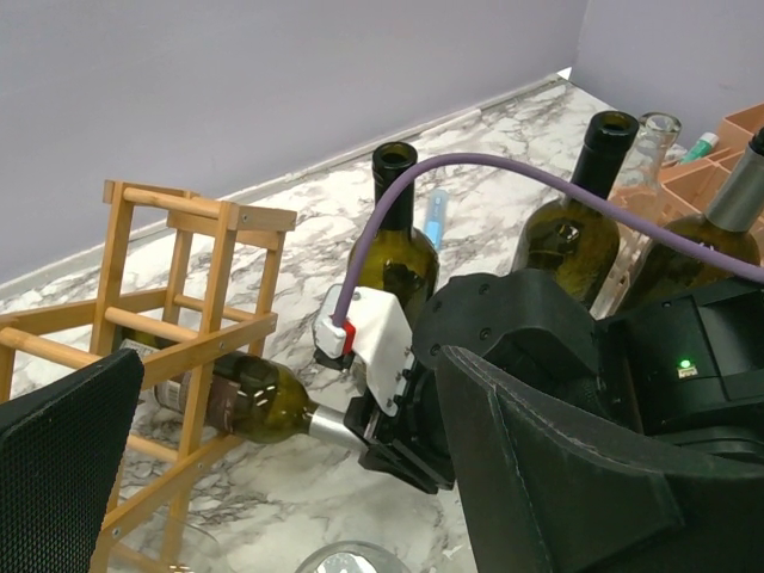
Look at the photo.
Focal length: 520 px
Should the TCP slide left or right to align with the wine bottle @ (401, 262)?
right
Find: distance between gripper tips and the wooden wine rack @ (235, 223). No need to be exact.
27 cm
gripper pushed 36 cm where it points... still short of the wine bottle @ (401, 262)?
no
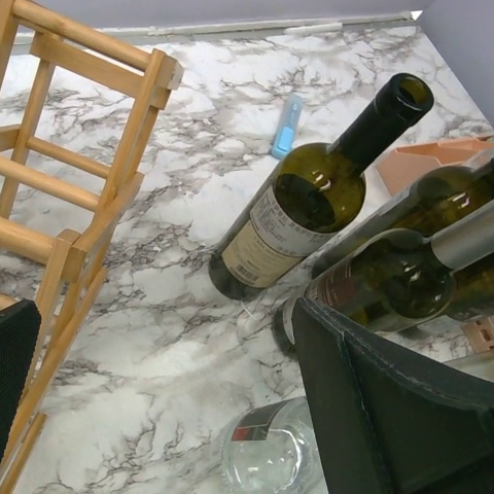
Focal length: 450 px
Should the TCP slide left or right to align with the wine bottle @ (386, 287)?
right
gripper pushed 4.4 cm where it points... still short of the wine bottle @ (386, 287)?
yes
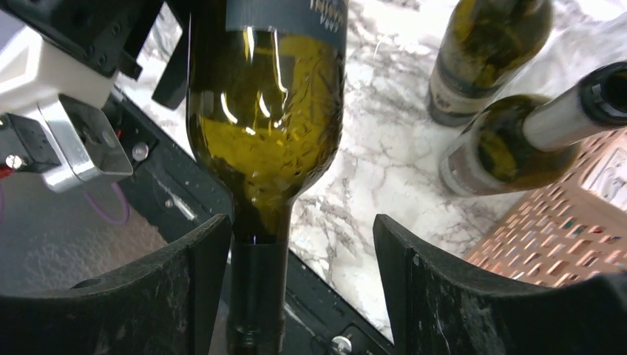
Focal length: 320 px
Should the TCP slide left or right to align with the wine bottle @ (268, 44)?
left
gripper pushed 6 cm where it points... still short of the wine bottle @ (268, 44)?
no
